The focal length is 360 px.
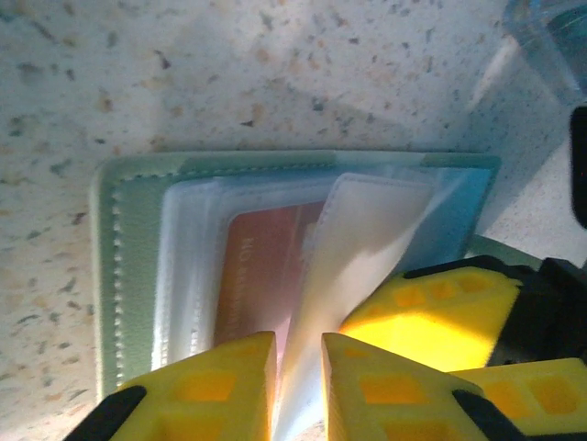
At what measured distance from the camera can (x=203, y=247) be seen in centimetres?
8.0

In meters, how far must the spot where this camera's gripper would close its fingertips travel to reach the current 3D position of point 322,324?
0.02

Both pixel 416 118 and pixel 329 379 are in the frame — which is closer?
pixel 329 379

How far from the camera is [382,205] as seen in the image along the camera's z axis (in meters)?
0.12

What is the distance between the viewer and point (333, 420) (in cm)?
6.9

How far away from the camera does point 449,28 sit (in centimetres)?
10.7

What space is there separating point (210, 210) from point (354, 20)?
5.6 centimetres

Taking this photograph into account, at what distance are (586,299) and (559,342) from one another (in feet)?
0.06

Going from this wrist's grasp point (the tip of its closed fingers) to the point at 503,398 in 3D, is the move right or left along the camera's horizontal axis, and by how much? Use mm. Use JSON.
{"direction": "right", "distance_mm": 51}

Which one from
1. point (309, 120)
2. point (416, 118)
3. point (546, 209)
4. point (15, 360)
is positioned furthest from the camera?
point (546, 209)

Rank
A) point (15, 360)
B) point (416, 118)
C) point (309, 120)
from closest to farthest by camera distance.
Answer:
point (15, 360)
point (309, 120)
point (416, 118)

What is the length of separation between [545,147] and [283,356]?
0.633ft

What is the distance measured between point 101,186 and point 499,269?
133 millimetres

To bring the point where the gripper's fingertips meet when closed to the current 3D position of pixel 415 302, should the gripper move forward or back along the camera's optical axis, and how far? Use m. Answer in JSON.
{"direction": "forward", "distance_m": 0.034}

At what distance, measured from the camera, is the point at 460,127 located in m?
0.14

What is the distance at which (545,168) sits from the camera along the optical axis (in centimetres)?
21.8

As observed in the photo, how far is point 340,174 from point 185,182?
1.74 inches

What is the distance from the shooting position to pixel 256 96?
3.02 inches

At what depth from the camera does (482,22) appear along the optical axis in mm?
116

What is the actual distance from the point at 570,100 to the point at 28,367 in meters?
0.26

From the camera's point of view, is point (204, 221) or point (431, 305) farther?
point (431, 305)

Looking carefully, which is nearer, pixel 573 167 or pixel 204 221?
pixel 204 221

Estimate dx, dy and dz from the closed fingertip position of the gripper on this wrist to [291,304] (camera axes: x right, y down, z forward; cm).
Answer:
(-0.2, -1.0, 1.0)

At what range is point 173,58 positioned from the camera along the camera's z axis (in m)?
0.06

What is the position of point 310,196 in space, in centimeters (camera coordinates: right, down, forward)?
(0.4, -0.6, 9.4)

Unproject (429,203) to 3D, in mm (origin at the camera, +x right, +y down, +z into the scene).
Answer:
(52, -6, 135)

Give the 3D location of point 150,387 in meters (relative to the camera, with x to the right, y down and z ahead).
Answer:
(-0.026, 0.030, 0.064)
